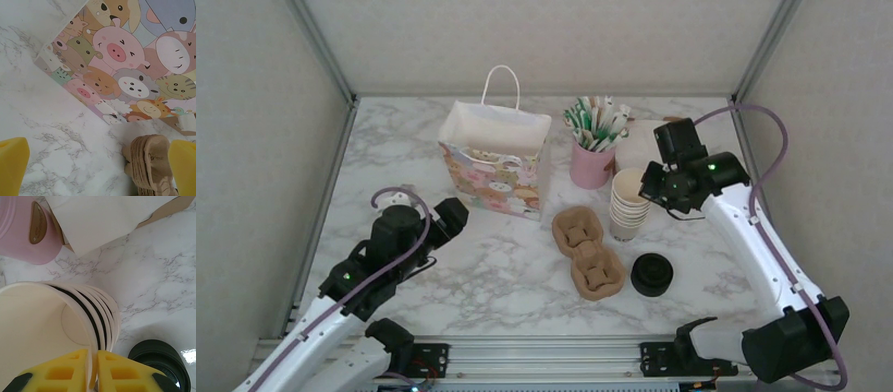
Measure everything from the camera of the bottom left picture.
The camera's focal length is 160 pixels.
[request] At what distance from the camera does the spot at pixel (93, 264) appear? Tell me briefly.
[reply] 11.8 in.
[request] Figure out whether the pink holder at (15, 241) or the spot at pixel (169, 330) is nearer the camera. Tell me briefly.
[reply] It looks like the pink holder at (15, 241) is nearer.
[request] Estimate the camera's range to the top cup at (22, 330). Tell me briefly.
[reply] The top cup at (22, 330) sits about 5.5 in away.
